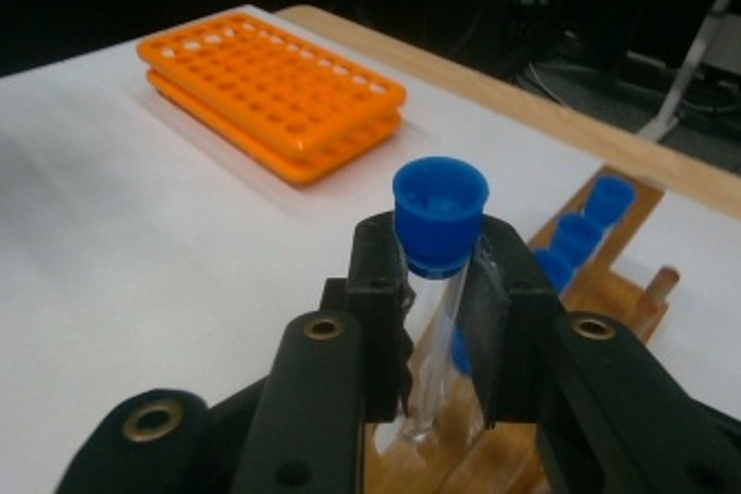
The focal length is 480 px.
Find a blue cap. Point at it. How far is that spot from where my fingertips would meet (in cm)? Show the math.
Where the fingertips would meet: pixel (420, 256), depth ≈ 11.2 cm
Blue cap: pixel (439, 186), depth ≈ 7.5 cm
Ahead = object depth - fingertip depth = 7.5 - 11.2 = -3.7 cm
Right of the fingertips ≈ 0.0 cm
Down from the fingertips ≈ -1.3 cm
Straight-line distance = sqrt(ahead^2 + right^2 + down^2) = sqrt((-3.7)^2 + 0.0^2 + (-1.3)^2) = 3.9 cm
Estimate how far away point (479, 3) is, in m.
1.519
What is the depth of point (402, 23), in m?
1.641
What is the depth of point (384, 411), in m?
0.076
